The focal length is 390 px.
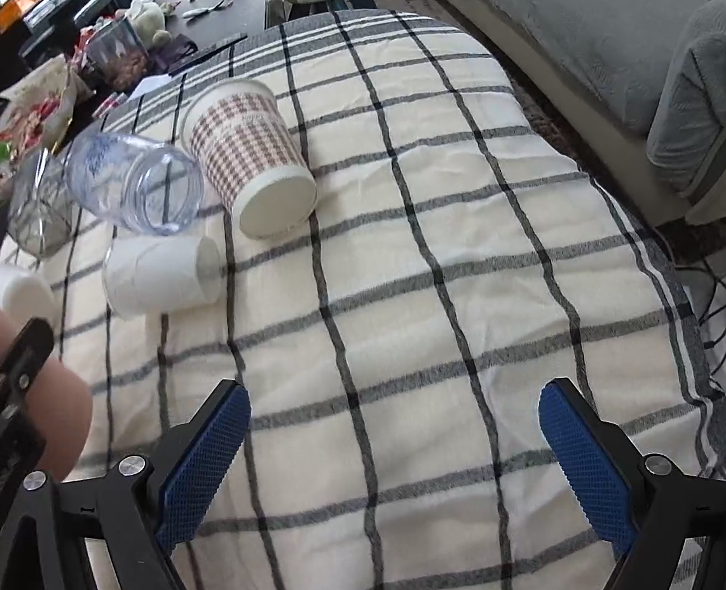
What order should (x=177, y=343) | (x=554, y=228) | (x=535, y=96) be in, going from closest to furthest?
(x=554, y=228) → (x=177, y=343) → (x=535, y=96)

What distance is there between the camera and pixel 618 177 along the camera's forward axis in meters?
0.57

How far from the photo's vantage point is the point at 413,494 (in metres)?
0.16

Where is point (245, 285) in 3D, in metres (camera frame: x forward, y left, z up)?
(0.233, 0.072, 0.005)

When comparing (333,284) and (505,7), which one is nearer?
(333,284)

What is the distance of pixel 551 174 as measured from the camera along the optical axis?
21.9 centimetres

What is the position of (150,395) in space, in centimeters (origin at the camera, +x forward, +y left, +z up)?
(21.2, 13.2, -6.3)

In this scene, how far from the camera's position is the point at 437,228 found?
22.0 centimetres

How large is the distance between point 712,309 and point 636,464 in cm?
80.4

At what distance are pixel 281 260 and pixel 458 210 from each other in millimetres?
110

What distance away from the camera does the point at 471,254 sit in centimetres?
20.7

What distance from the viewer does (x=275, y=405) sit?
0.20 m

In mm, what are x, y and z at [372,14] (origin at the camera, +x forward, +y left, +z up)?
(347, -5, 304)

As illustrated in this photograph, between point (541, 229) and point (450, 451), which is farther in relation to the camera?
point (541, 229)

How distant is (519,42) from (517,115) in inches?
26.24

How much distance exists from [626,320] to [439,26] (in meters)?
0.32

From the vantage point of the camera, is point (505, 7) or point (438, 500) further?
point (505, 7)

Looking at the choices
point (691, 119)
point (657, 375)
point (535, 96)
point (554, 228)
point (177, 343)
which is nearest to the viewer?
point (657, 375)

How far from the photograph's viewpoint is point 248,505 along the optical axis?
0.17 metres

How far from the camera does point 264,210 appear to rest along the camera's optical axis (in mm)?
212

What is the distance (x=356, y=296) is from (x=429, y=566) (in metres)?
0.14

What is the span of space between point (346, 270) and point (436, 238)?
2.12 inches

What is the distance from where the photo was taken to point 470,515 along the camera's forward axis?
15.3 centimetres
